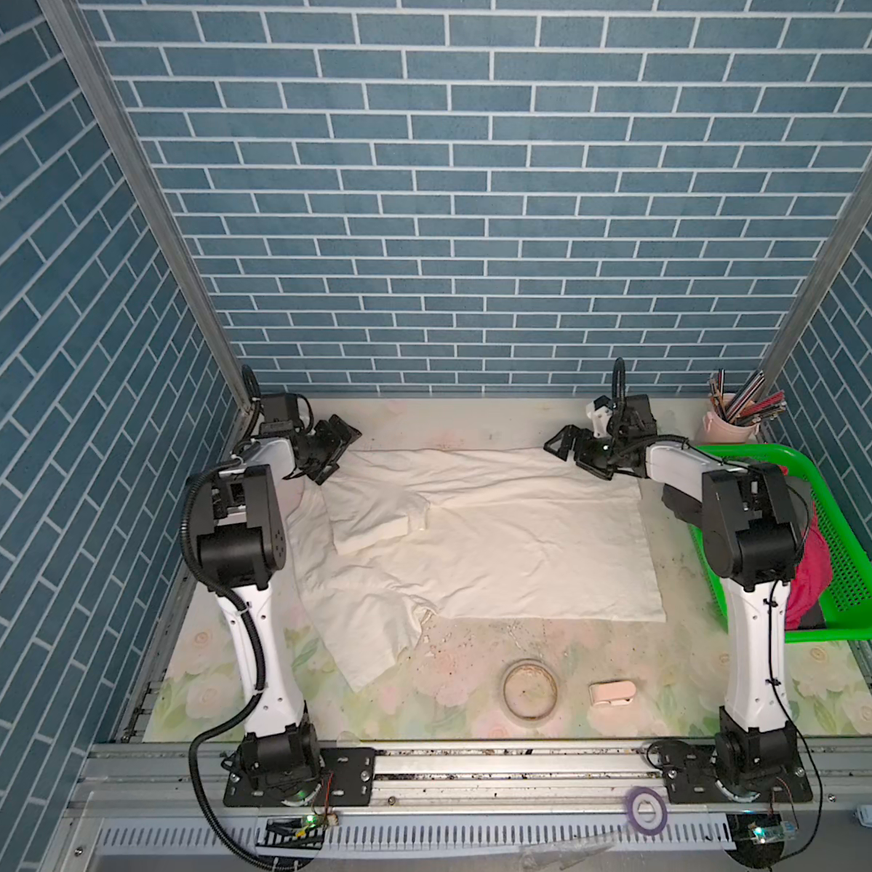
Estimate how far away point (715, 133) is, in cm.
83.9
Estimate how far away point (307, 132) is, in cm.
83.6
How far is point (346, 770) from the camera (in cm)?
75.4
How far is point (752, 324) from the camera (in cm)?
113.3
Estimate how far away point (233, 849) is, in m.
0.690
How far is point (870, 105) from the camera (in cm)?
81.2
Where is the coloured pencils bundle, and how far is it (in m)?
(746, 402), 1.071 m
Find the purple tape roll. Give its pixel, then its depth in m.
(636, 796), 0.730 m
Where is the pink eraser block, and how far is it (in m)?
(602, 692), 0.808 m
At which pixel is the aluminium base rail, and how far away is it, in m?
(599, 777), 0.767 m
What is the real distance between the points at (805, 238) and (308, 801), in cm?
121.6
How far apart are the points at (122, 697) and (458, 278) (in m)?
0.913
